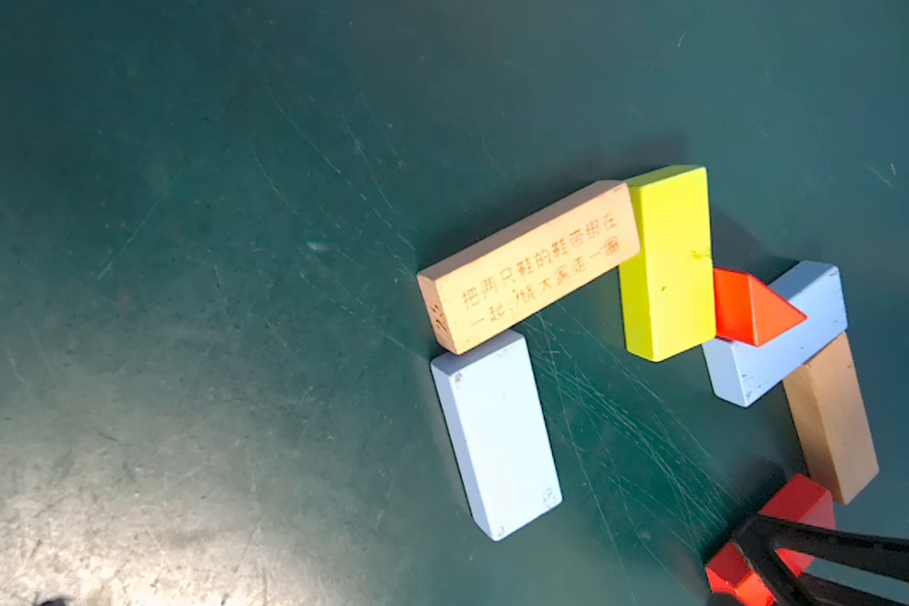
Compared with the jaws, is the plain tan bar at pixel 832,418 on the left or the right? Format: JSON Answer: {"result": "right"}
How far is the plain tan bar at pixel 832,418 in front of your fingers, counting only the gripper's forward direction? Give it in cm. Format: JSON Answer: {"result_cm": 13}
